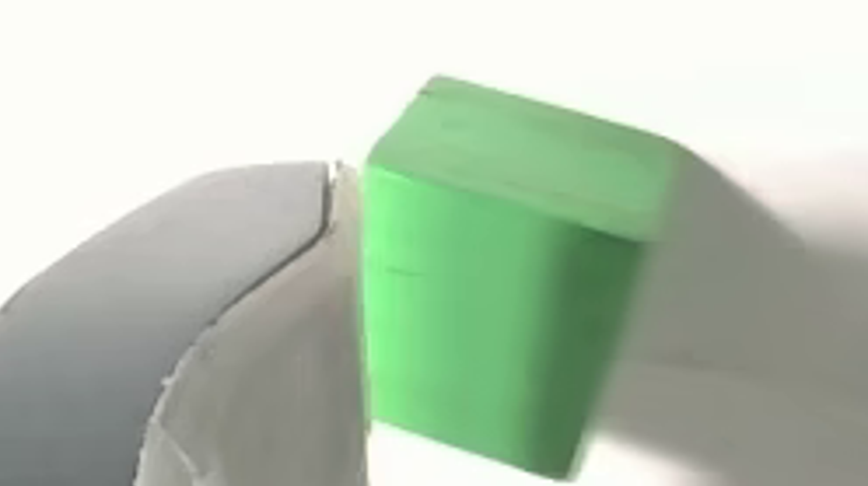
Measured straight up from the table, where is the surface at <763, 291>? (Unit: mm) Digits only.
0
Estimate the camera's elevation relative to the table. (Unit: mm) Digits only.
196
